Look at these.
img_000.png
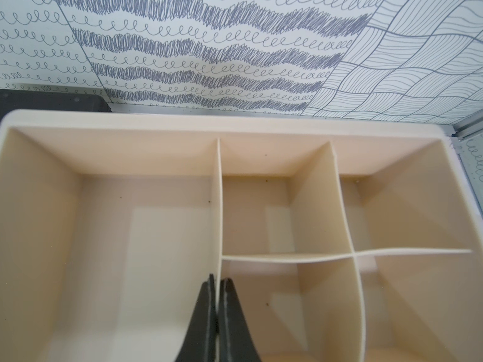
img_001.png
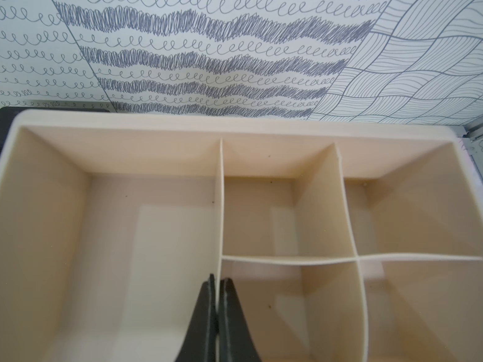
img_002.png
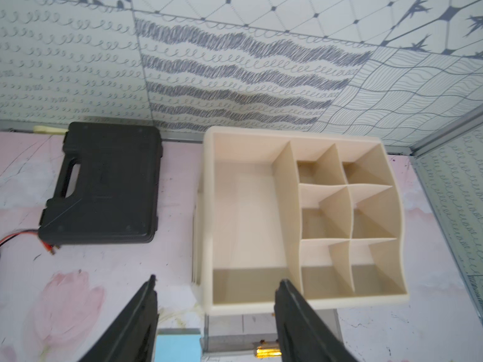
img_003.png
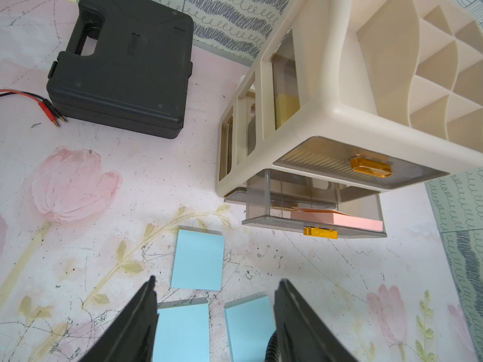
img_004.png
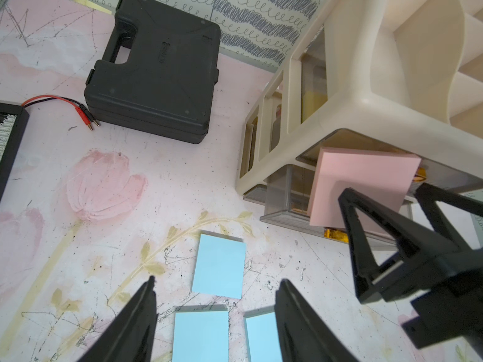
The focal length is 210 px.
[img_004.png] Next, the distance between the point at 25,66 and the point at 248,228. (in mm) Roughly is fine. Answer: Around 451 mm, point to point.
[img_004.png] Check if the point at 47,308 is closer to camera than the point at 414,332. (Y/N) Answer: N
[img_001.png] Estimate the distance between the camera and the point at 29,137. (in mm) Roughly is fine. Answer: Roughly 94 mm.
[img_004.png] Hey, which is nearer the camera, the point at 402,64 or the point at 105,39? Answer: The point at 402,64, I think.
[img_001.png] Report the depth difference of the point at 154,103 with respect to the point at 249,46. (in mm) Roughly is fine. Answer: It's 88 mm deeper.
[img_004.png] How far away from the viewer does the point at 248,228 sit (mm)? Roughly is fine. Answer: I'd say 368 mm.
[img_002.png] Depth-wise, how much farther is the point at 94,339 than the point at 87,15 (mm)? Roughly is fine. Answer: 54 mm, approximately.
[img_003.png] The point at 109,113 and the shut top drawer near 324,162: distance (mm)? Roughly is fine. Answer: 294 mm or so.
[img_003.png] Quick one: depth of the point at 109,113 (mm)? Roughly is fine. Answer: Maybe 282 mm.
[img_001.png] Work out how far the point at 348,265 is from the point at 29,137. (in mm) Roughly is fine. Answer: The distance is about 177 mm.
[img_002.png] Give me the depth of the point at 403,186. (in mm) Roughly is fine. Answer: 637 mm or so.
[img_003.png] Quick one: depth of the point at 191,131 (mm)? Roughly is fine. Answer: The camera is 385 mm from the point at 191,131.
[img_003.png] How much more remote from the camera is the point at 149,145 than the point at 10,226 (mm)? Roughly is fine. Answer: The point at 149,145 is farther by 109 mm.
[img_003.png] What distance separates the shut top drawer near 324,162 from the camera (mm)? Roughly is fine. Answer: Somewhere near 225 mm.
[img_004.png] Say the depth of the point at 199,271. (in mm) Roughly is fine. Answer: Around 309 mm.
